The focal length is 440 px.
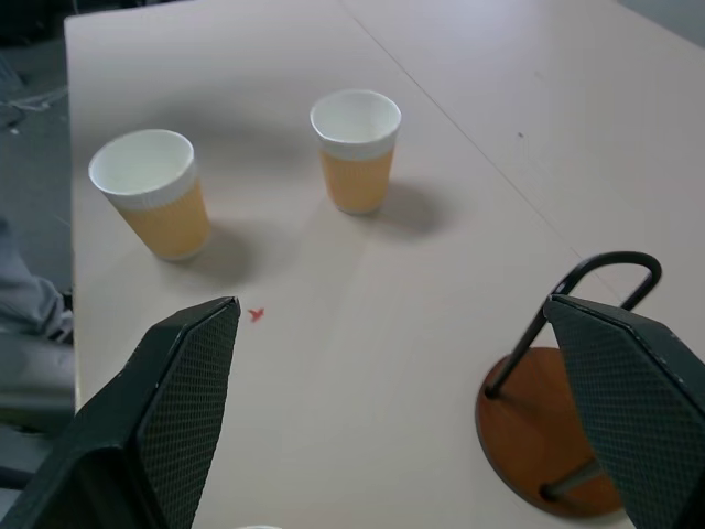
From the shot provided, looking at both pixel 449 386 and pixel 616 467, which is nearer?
pixel 616 467

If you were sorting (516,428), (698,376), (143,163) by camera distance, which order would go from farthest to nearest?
(143,163) → (516,428) → (698,376)

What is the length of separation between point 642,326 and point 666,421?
1.7 cm

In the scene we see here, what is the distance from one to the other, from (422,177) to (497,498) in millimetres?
281

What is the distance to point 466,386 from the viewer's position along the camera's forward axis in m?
0.297

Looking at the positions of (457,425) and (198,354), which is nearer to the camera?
(198,354)

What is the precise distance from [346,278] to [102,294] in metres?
0.198

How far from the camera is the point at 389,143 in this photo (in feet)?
1.121

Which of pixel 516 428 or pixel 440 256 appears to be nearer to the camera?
pixel 516 428

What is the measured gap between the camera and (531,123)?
477 millimetres

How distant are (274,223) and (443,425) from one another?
0.219 m

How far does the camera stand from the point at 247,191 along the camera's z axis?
16.34 inches

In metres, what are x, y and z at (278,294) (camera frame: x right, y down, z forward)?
(-0.054, 0.024, 0.342)

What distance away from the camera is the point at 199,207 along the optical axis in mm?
352

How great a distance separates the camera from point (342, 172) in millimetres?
352

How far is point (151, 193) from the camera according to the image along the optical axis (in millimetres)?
302

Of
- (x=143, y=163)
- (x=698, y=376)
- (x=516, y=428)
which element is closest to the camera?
(x=698, y=376)

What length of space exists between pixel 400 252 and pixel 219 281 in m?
0.151

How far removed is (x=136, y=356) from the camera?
71 mm

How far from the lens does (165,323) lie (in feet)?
0.265

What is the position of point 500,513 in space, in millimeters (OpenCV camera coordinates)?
(90, 146, 251)

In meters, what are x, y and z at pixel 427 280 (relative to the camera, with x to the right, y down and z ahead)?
(0.066, 0.013, 0.351)

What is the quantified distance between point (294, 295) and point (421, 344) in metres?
0.104
